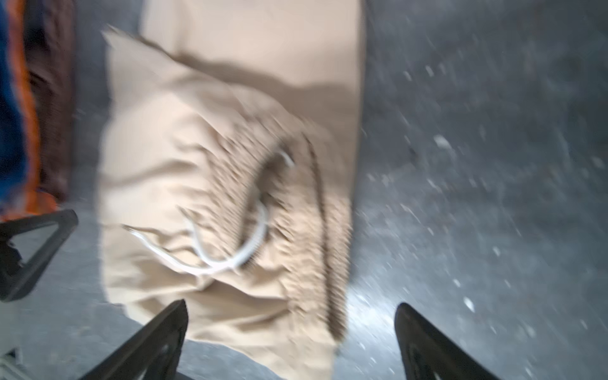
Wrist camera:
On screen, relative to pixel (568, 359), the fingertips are higher.
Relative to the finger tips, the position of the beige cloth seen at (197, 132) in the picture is higher.
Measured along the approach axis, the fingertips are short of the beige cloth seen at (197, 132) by 10.4 centimetres.
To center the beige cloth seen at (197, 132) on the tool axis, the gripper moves 7.1 centimetres to the left and 5.1 centimetres up.
